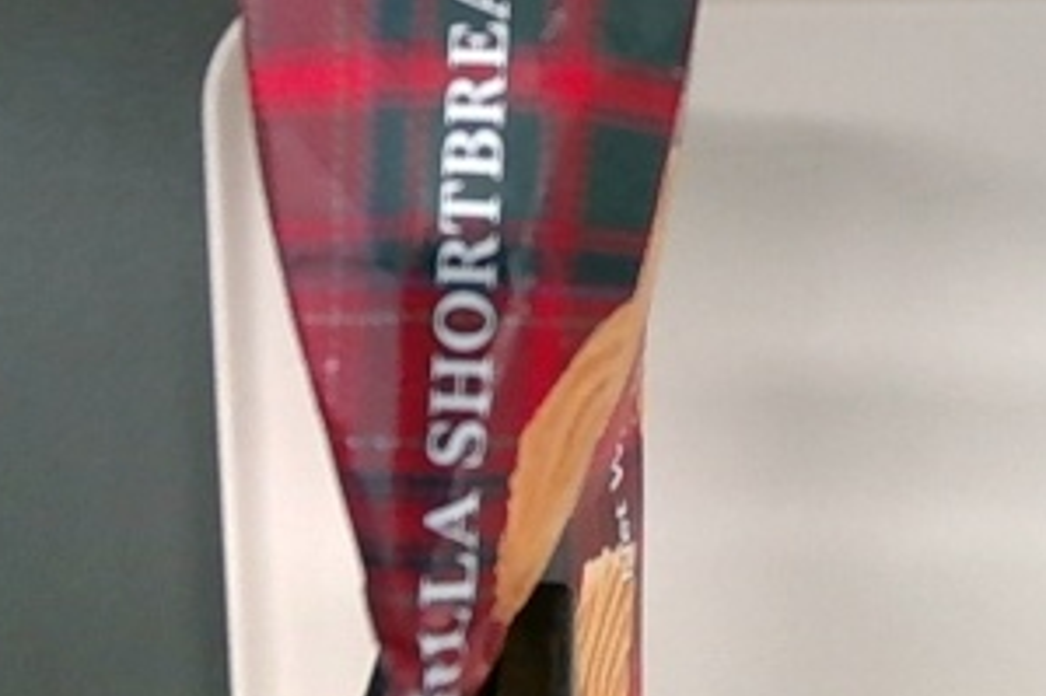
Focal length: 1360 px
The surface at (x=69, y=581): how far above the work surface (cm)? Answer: 0.0
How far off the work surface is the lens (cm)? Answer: 36.3
